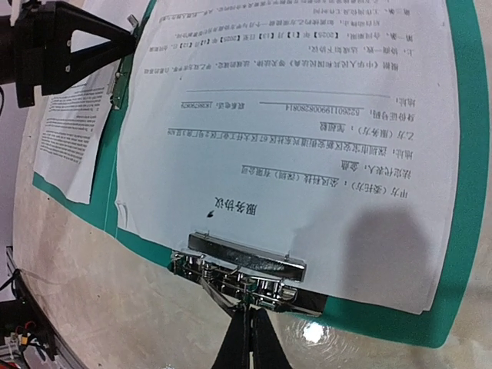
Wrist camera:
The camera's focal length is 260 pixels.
Prompt: Sweeping across the picture rightward, which of the metal clip at [246, 260] or the folder at [461, 154] gets touched last?
Options: the folder | the metal clip
Response: the folder

Prompt: If you guide a person facing the camera toward the folder at [461, 154] by clock directions, with 12 straight ahead, is it closer to 9 o'clock or 3 o'clock?
Options: 9 o'clock | 3 o'clock
Response: 9 o'clock

